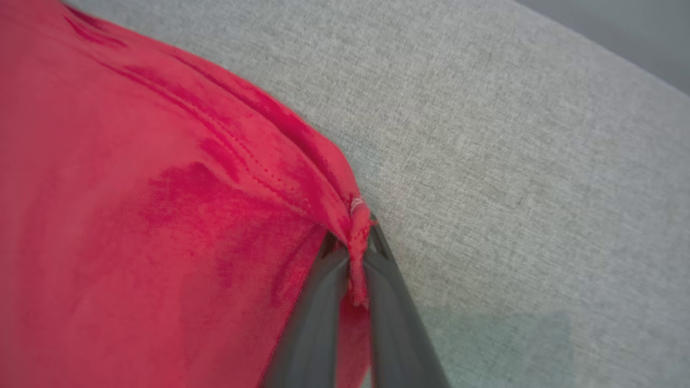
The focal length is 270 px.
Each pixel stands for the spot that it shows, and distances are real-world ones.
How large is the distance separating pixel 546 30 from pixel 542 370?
0.456 feet

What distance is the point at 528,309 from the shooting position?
0.322 ft

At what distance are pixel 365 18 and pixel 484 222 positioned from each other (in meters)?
0.091

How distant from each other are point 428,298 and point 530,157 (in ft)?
0.221

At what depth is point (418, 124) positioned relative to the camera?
0.100 metres

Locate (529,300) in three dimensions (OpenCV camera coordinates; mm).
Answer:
(70, 41, 98)

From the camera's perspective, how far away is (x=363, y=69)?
0.100 metres

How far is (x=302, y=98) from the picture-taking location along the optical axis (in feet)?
0.324

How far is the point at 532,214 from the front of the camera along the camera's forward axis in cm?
10.0

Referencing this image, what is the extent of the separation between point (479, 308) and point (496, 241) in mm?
26

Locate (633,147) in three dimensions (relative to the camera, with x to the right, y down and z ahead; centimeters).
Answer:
(12.1, -1.9, 10.5)

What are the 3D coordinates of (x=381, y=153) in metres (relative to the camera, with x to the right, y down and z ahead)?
(0.014, -0.015, 0.099)

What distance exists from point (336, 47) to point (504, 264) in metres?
0.104

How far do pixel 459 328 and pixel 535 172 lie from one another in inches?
2.61

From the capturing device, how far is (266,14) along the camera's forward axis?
101 mm

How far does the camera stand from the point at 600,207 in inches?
3.99

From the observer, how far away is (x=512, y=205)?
0.327ft

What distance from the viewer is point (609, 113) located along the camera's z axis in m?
0.106
